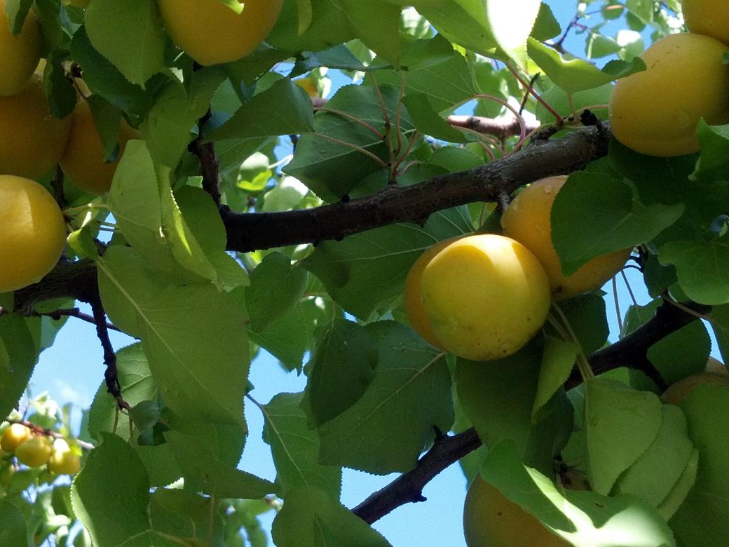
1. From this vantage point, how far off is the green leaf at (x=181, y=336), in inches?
18 in.
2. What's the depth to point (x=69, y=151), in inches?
21 in.
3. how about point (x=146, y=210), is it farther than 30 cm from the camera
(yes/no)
Yes.
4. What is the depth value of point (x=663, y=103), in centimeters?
47 cm.
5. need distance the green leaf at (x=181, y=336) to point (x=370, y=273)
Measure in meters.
0.11 m.
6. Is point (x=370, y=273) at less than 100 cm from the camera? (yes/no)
Yes.
